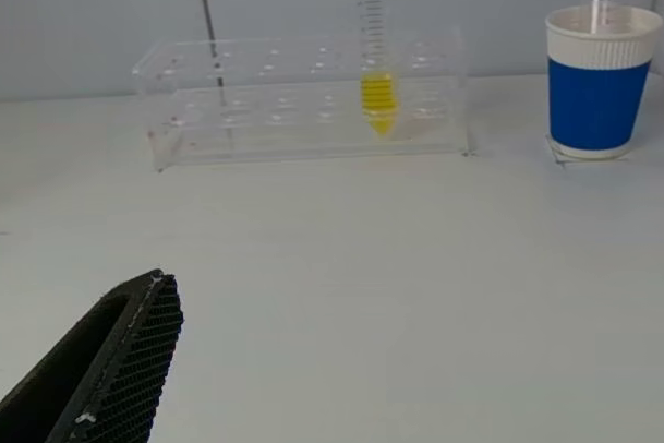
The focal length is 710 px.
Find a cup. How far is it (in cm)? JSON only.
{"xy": [601, 43], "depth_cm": 45.3}
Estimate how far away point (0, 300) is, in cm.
40.1
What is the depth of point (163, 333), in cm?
11.7
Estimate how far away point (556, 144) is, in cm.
51.7
